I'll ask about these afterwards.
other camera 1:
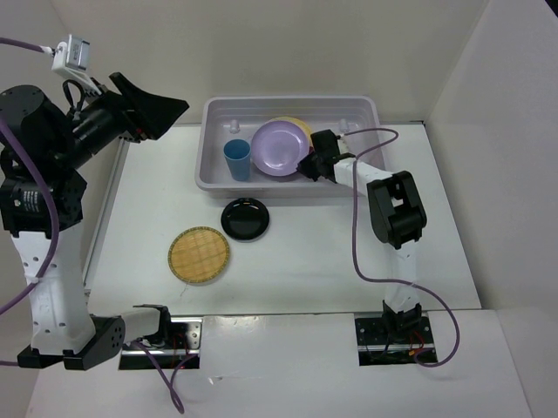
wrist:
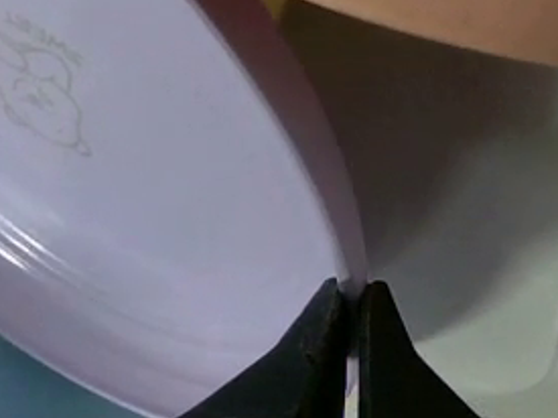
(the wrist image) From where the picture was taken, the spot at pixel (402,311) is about 20.1 centimetres away.
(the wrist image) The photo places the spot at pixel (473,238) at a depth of 17.5 centimetres.
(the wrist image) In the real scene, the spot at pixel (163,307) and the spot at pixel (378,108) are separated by 8.2 centimetres, point to point.
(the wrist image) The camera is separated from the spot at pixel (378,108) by 18.2 centimetres.
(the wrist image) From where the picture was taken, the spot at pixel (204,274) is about 20.1 centimetres away.
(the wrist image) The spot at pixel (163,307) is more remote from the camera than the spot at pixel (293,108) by 10.1 centimetres.
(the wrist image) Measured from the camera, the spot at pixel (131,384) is 22.9 centimetres away.
